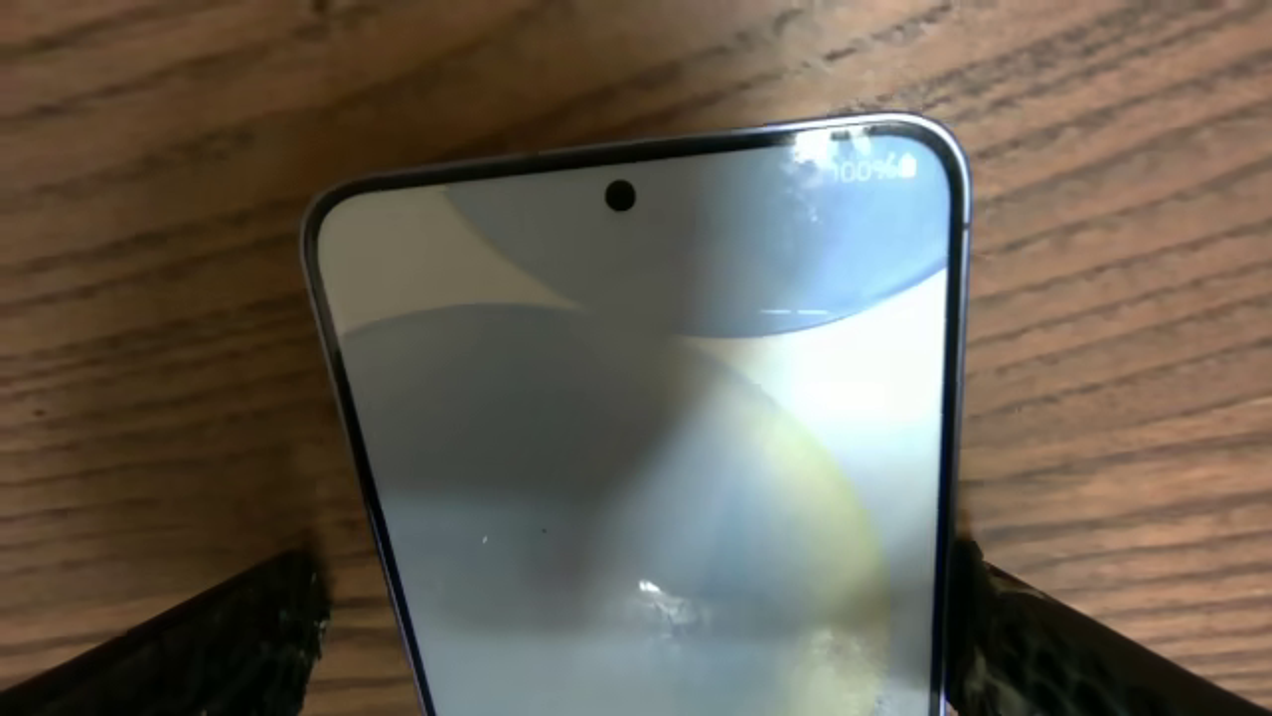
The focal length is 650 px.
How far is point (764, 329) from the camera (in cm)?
8.1
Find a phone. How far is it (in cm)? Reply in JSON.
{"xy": [642, 325], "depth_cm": 8.1}
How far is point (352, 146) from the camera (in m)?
0.078
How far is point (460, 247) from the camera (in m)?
0.079
